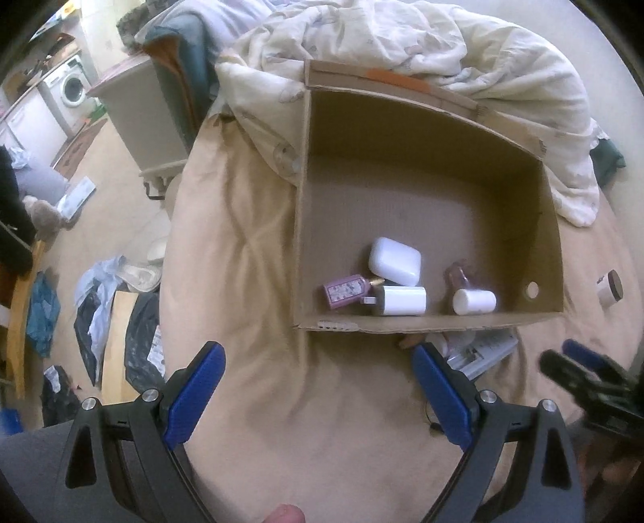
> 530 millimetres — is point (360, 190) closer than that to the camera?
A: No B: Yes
B
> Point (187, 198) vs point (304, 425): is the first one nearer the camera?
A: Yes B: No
B
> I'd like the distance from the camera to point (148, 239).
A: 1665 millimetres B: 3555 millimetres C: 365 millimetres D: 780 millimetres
D
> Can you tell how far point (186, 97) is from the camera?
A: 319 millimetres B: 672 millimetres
A
